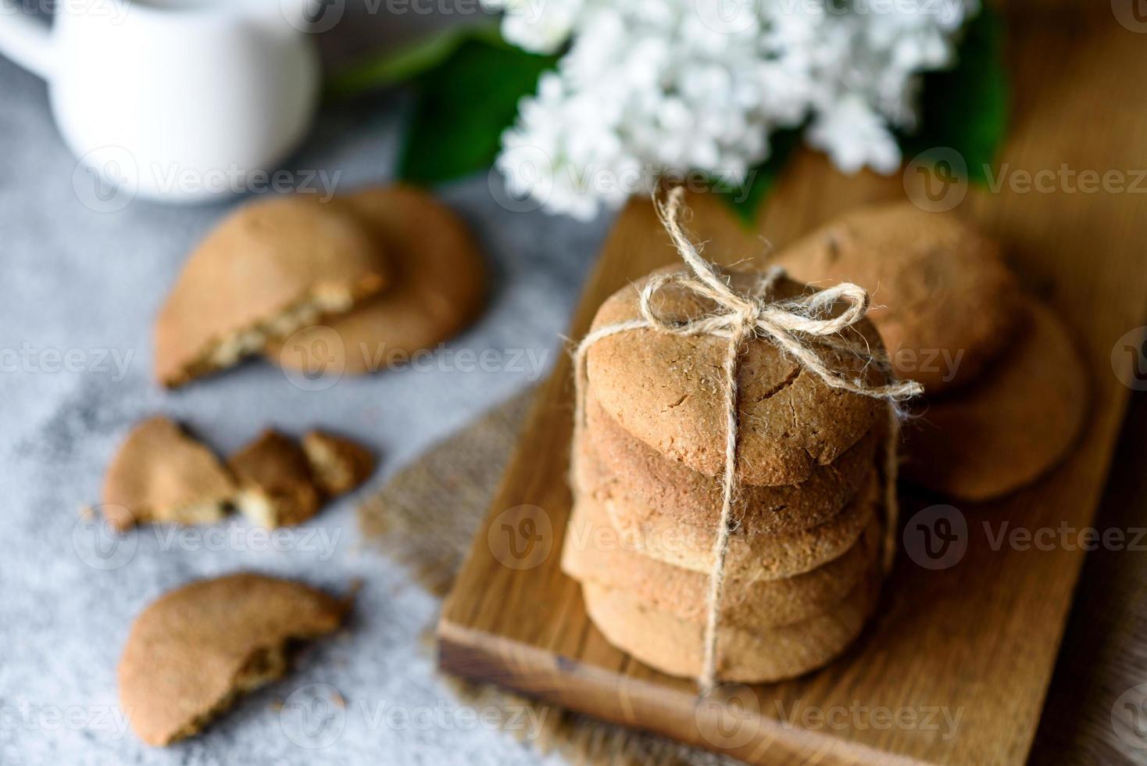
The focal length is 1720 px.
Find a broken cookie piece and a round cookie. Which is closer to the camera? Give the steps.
Broken cookie piece: pixel (265, 282), depth ≈ 44.3 cm
Round cookie: pixel (693, 587), depth ≈ 35.0 cm
Comparison: 35.0 < 44.3
Closer: round cookie
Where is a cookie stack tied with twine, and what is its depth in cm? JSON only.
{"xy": [730, 468], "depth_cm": 31.7}
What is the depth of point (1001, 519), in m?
0.397
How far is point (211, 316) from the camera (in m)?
0.447
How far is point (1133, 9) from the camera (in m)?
0.503
